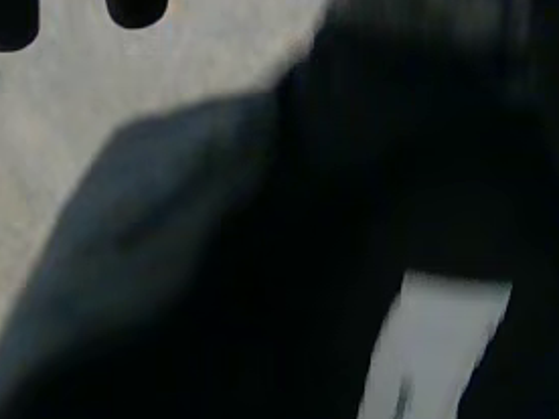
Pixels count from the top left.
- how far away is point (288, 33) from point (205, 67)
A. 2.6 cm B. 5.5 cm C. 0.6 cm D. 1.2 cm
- B. 5.5 cm
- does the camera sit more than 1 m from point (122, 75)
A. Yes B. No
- B. No
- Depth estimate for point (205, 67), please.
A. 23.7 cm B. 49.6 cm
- B. 49.6 cm
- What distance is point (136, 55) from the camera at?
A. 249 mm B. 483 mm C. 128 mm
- B. 483 mm
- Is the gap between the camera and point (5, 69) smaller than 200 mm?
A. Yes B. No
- B. No
